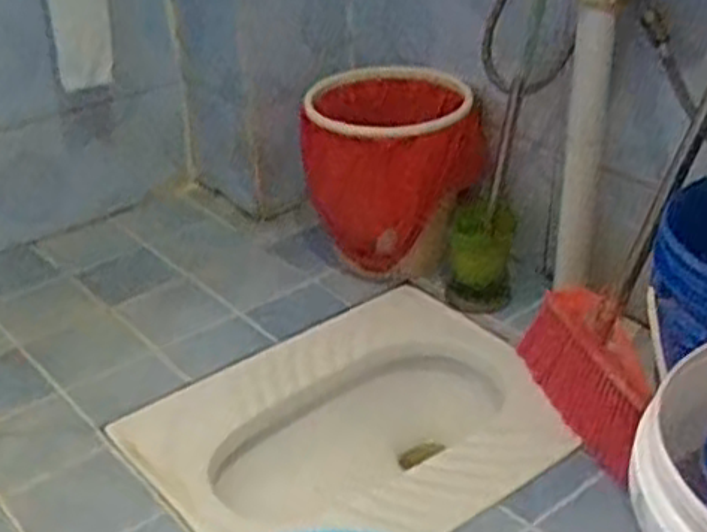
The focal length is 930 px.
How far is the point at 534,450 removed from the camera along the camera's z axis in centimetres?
112.2

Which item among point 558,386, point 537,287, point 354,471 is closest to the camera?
point 354,471

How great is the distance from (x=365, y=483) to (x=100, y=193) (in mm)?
807

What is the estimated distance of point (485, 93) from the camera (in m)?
1.38

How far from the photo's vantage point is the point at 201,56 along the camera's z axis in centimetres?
158.2

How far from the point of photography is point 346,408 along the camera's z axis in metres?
1.30

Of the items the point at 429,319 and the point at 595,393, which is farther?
the point at 429,319

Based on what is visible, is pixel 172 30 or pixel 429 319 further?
pixel 172 30

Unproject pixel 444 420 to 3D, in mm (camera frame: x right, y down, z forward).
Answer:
(133, 226, 1349)

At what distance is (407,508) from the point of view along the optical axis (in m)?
1.09

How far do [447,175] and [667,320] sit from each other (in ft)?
1.64

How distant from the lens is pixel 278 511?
1.11m

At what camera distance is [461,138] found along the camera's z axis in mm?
1368

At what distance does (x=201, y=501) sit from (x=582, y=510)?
44.2 centimetres

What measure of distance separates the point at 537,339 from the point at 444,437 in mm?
211

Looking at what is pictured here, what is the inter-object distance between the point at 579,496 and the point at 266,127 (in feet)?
2.53

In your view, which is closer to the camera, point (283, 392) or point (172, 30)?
point (283, 392)

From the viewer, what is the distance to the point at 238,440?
3.768ft

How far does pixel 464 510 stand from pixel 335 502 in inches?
6.05

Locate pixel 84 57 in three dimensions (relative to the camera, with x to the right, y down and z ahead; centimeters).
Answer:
(-42.2, -32.7, 146.4)

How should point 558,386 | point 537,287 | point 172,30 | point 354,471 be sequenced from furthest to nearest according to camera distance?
point 172,30
point 537,287
point 558,386
point 354,471

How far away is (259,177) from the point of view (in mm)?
1561

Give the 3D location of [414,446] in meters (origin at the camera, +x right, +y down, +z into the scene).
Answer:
(0.091, 0.269, 1.375)
